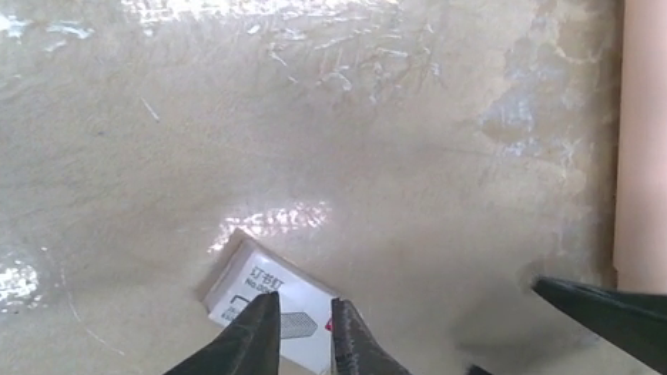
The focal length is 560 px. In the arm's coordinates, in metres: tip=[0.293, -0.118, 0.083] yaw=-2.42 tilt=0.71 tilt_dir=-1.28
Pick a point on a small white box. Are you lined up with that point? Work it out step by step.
Small white box: pixel (255, 271)
Spot straight below the gripper: (255, 251)
Offset right in the image: about -0.001 m
Offset up in the image: about -0.007 m
Image right, in the arm's axes = (cos(yaw), sin(yaw)) = (cos(-2.42), sin(-2.42)) = (-0.751, -0.661)
Image up, in the arm's axes = (-sin(yaw), cos(yaw)) = (0.661, -0.751)
Move = offset right * image right + offset up * image up = -0.001 * (-0.751, -0.661) + (-0.007) * (0.661, -0.751) = (-0.004, 0.006) m
Goal = tip + move = (0.293, -0.118) + (-0.004, 0.006) = (0.289, -0.112) m
Length of the move = sqrt((-0.004)^2 + 0.006^2) = 0.007 m
Lined up (within 0.02 m)? 0.007 < 0.02, so yes
